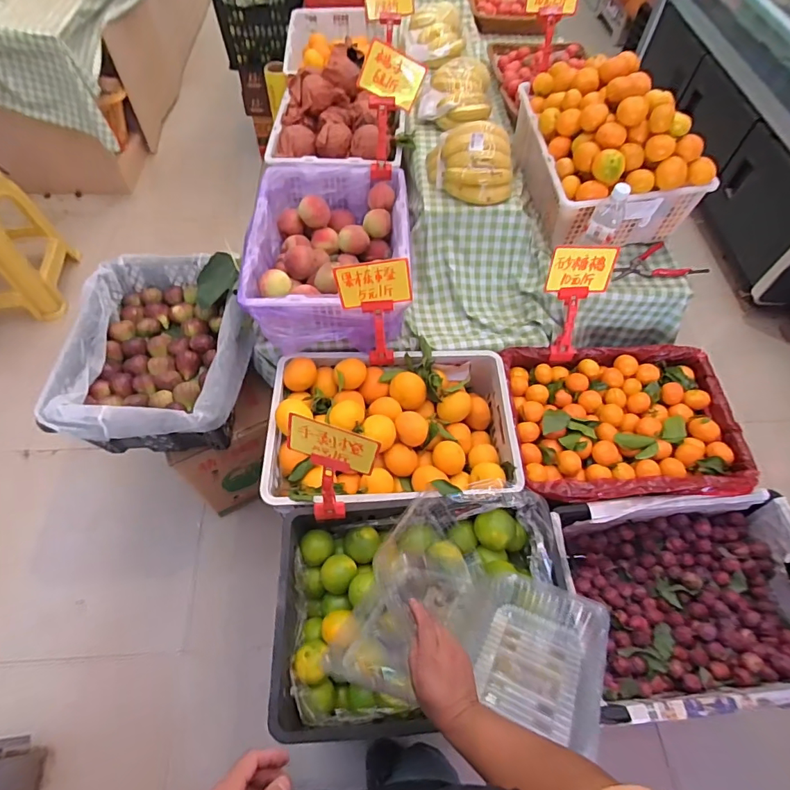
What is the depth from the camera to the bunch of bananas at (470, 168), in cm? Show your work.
Opposite edges: (426, 164), (513, 164)
Actual span across the line of sight: about 19.7 cm
Span in the image = 513 - 426 = 87 px
Focal length: about 470 px
Depth = focal length * actual span / span in the image = 470 * 19.7 / 87 = 106.4 cm
